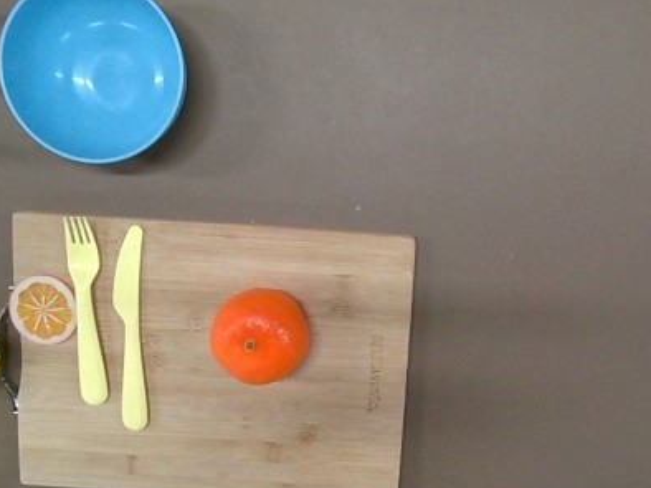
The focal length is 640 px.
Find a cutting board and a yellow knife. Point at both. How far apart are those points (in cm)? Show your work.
Cutting board: pixel (316, 435), depth ≈ 55.4 cm
Yellow knife: pixel (129, 263), depth ≈ 52.6 cm
Difference across the image ≈ 21.1 cm
Depth difference = 55.4 - 52.6 = 2.8 cm
Total distance = √(difference across the image² + depth difference²) = √(21.1² + 2.8²) = 21.3 cm
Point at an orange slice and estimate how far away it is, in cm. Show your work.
Position in the image: (42, 300)
Edge pixels: (42, 275), (42, 343)
Size in the image = 343 - 275 = 68 px
Real size ≈ 5.7 cm
Depth = focal length · real size / size in the image = 640 · 5.7 / 68 = 53.6 cm
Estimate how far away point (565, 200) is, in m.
0.538
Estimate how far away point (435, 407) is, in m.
0.564
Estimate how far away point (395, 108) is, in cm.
52.5
